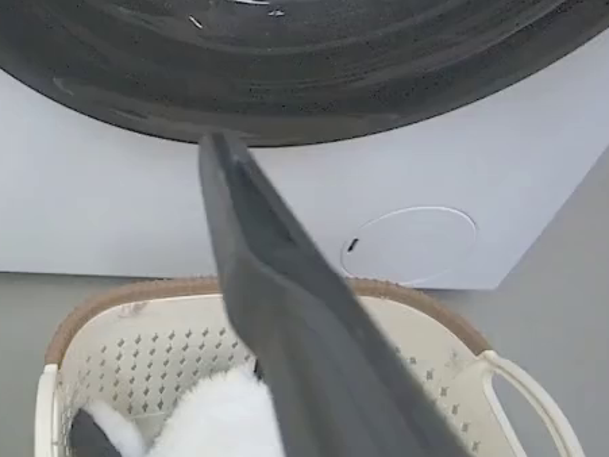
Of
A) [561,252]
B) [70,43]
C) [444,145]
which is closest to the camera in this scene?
[70,43]

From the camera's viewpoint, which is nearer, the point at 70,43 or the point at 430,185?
the point at 70,43

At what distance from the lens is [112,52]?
382 millimetres

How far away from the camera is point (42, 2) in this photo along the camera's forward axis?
1.136 ft

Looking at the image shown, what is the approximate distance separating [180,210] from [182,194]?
19 mm

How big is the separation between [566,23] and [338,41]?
130 mm

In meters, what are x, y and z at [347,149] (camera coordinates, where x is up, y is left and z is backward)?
(0.060, -0.031, -0.536)

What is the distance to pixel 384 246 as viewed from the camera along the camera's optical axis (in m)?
0.643

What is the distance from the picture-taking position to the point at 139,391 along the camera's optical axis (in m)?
0.509

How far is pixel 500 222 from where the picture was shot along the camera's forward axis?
25.43 inches

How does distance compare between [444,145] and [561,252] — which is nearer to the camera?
[444,145]

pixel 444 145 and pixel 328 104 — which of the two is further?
pixel 444 145

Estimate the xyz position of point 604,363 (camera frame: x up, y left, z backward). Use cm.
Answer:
(-11.9, -26.6, -75.1)

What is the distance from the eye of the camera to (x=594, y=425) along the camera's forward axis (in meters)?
0.700

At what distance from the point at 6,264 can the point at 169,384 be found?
0.184 meters

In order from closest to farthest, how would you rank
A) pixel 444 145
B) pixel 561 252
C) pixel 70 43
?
1. pixel 70 43
2. pixel 444 145
3. pixel 561 252

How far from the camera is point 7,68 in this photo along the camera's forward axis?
369 millimetres

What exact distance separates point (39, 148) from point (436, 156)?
0.998 feet

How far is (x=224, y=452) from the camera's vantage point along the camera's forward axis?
440mm

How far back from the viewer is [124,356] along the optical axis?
48.2cm

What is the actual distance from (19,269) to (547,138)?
1.451ft

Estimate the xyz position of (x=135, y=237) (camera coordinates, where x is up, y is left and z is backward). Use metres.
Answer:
(-0.011, 0.141, -0.567)

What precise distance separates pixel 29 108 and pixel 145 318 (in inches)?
6.66
